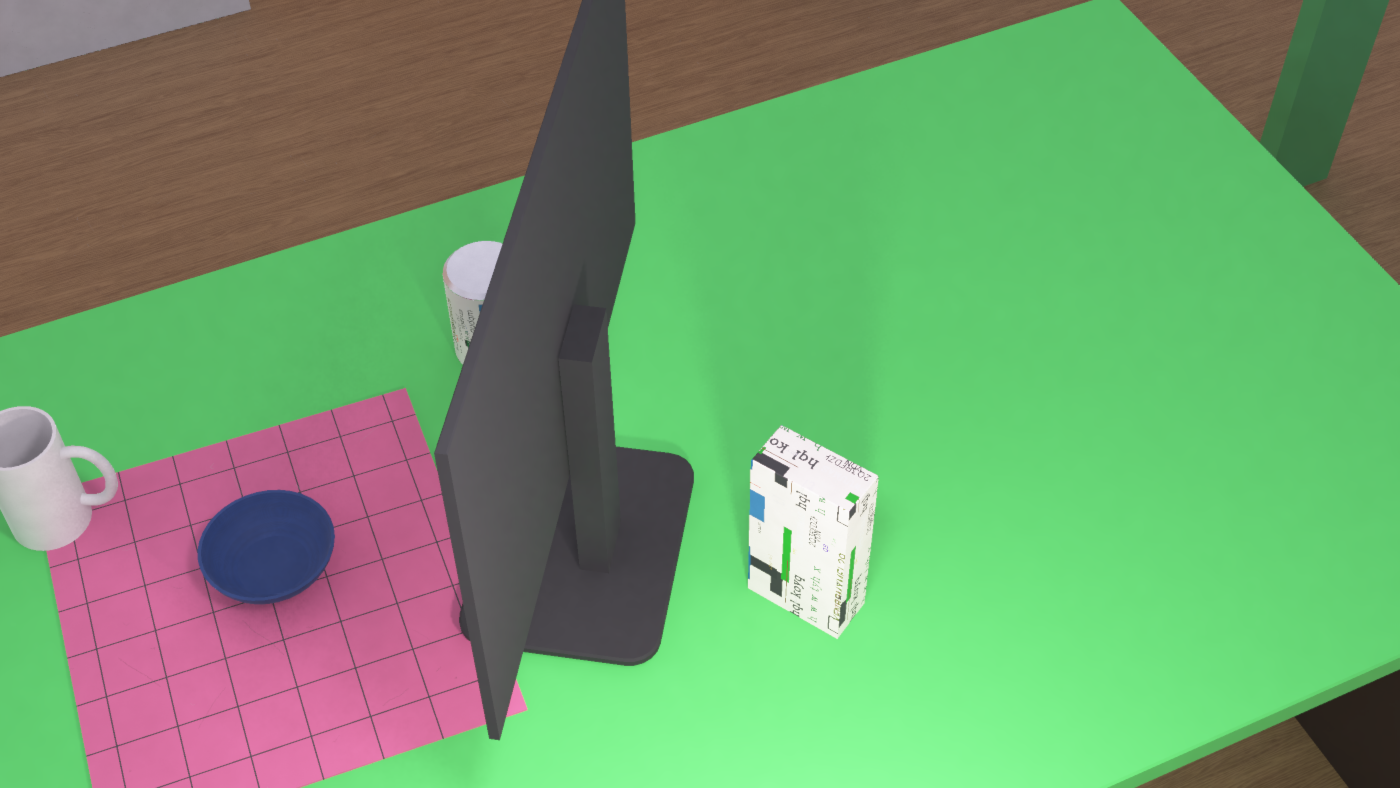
[INFO] estimated depth of the bowl at pixel (266, 546): 5.1 ft
[INFO] camera range to the monitor at pixel (560, 407): 4.5 ft
[INFO] the box at pixel (810, 530) camera depth: 4.6 ft
[INFO] direct distance the monitor at pixel (560, 407)–the mug at pixel (46, 482): 1.5 ft
